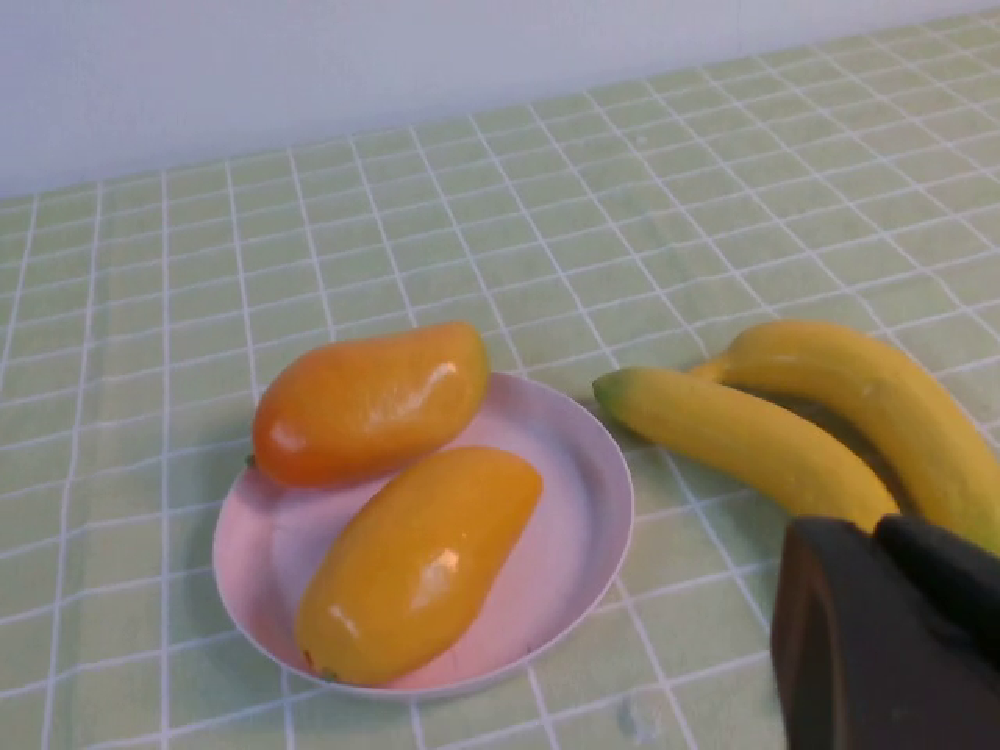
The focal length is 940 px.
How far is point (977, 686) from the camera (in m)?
0.073
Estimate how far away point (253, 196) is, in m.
0.711
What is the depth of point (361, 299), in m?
0.592
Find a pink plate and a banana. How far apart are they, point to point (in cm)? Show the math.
Pink plate: pixel (272, 539), depth ≈ 44.7 cm
Banana: pixel (730, 430), depth ≈ 42.6 cm
Difference in the image plane ≈ 21.8 cm
Depth difference = 44.7 − 42.6 = 2.1 cm
Total distance = √(difference in the image plane² + depth difference²) = √(21.8² + 2.1²) = 21.9 cm
